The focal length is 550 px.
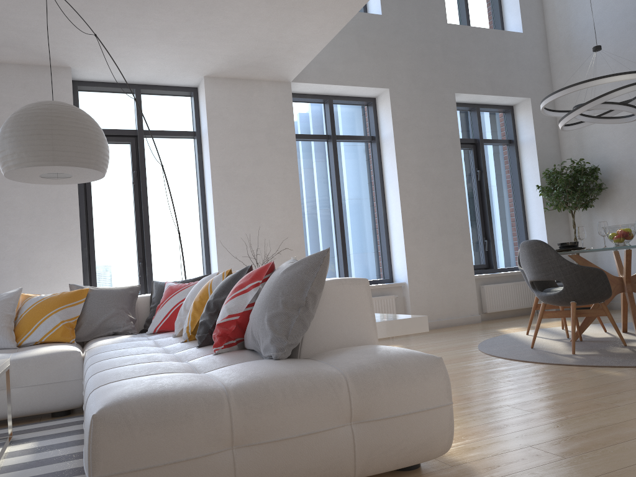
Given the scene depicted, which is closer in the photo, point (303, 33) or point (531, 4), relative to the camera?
point (303, 33)

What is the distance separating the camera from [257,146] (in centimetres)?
607

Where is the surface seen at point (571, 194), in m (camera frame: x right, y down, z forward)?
(3.27, -0.57, 7.12)

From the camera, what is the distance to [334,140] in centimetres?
684

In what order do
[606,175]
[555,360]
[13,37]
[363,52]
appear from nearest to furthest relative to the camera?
[555,360], [13,37], [363,52], [606,175]

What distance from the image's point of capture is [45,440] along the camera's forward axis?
290 cm

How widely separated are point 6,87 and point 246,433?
481 cm

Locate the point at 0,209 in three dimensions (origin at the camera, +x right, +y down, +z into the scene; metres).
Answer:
(-2.90, -0.26, 5.03)

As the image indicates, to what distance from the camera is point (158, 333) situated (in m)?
4.16

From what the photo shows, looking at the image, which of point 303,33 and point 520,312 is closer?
point 303,33

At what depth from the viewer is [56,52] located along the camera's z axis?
16.5 ft

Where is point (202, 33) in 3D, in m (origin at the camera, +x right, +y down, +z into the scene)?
(-1.03, -1.83, 4.93)

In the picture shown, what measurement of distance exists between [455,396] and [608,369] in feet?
3.69

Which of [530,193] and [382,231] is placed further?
[530,193]

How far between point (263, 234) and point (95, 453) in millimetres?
4496

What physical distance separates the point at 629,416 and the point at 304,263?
63.9 inches

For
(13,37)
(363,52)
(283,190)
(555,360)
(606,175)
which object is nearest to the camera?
(555,360)

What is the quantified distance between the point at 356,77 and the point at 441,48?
1.38 meters

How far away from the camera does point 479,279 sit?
7.26 metres

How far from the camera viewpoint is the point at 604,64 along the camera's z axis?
7.15 meters

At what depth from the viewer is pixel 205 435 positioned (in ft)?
5.45

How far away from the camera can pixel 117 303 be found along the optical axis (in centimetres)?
427

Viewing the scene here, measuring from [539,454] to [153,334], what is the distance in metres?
2.92
